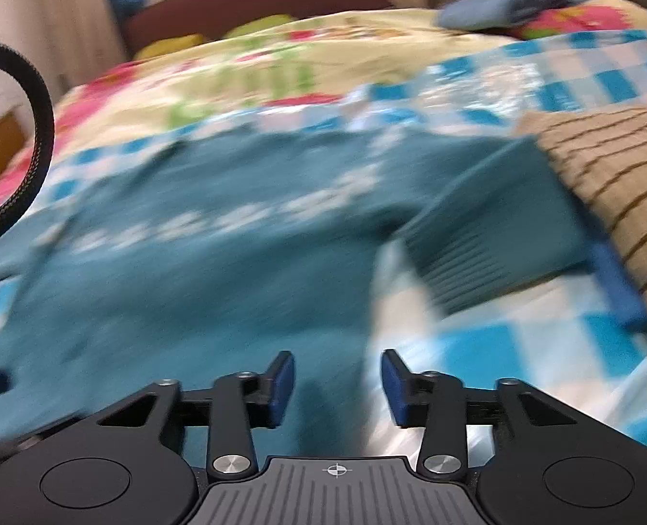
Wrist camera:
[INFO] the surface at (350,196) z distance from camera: 32.1 cm.
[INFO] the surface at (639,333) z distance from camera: 18.7 cm.
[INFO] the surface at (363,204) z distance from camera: 30.9 cm.
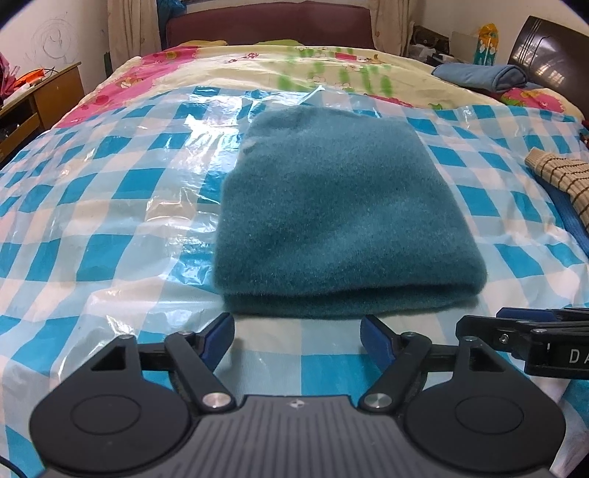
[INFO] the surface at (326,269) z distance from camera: 18.3 cm.
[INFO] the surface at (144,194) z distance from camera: 27.2 cm.
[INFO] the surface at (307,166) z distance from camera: 22.3 cm.
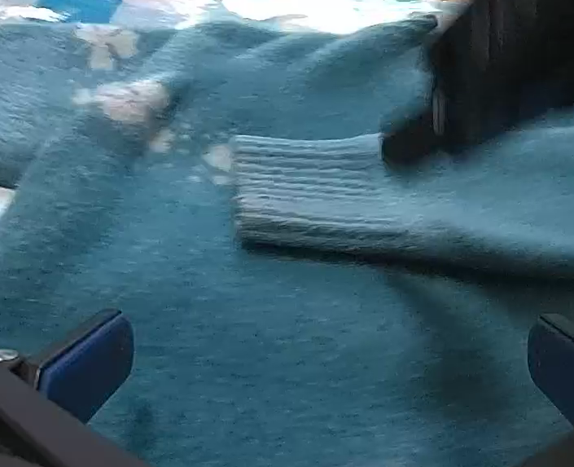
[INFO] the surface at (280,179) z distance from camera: 24.8 cm.
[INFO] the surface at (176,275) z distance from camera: 20.1 cm.
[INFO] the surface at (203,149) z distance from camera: 26.5 cm.
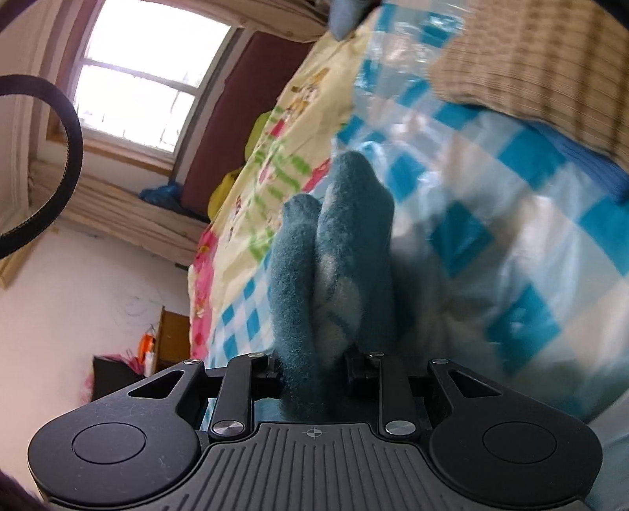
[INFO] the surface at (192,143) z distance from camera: 203.7 cm.
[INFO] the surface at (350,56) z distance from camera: 42.9 cm.
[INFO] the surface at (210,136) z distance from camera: 190.4 cm.
